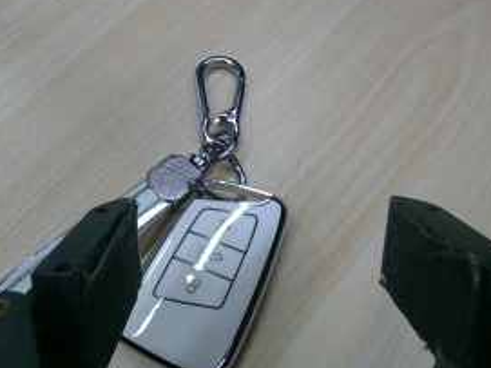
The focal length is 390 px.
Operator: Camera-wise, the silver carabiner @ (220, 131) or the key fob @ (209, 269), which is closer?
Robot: The key fob.
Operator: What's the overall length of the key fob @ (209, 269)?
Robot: 6.8 centimetres.
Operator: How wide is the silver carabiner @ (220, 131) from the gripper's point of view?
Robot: 1.7 centimetres.
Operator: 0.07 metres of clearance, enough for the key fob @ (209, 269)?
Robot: Yes.
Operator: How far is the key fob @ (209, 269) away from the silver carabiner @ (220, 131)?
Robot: 6.0 centimetres.
